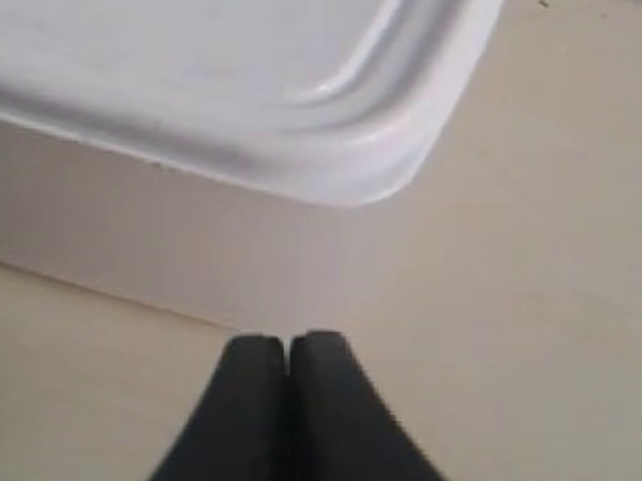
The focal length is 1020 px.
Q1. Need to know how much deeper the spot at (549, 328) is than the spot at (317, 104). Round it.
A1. Looks like 6 cm.

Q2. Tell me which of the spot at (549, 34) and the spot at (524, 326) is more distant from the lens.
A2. The spot at (549, 34) is more distant.

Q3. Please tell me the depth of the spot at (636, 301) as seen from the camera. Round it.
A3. Close to 23 cm.

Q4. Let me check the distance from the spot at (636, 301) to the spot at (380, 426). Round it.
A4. I'd say 15 cm.

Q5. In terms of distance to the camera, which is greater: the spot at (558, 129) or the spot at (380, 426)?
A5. The spot at (558, 129), by depth.

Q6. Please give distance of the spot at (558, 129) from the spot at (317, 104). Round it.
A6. The distance is about 11 cm.

